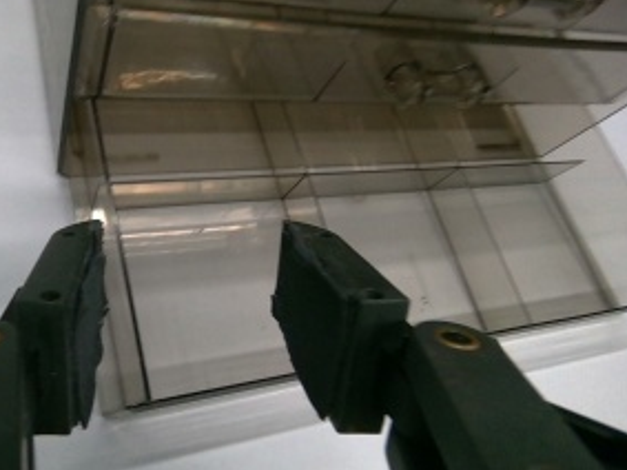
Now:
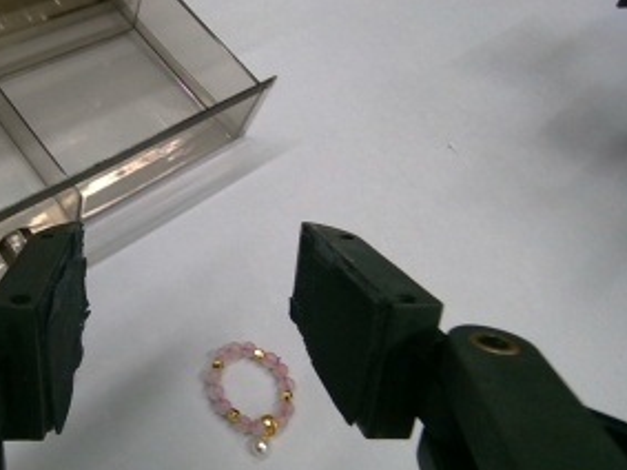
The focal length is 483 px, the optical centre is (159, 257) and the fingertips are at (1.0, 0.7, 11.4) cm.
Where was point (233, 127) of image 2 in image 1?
[612, 299]
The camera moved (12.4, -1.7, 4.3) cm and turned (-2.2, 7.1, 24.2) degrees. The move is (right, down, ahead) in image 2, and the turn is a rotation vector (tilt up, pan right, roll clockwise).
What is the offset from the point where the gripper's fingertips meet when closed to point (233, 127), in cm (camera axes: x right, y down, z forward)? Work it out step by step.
In image 1: (612, 299)
Lens distortion: small
With the camera's turn undone = (612, 299) rotated by (2.2, -7.1, -24.2) degrees = (490, 118)
Parallax in x = 490 − 233 = 257 px
Pixels from centre = 490 − 159 = 331 px
Depth = (focal length × move right − pixels from centre × move ahead) / parallax = (483 × 12.4 − 331 × 4.3) / 257 = (5989.2 − 1423.3) / 257 = 4565.9 / 257 = 17.8 cm
Right of the camera = (x − centre x) × depth / focal length = (233 − 159) × 17.8 / 483 = 2.7 cm
Down from the camera = (y − centre y) × depth / focal length = (127 − 257) × 17.8 / 483 = -4.8 cm
From the fingertips = (right, down, depth) − fingertips = (2.7, -4.8, 17.8) − (1.0, 0.7, 11.4) = (1.7, -5.5, 6.4) cm
Is that point where the fingertips would close? no
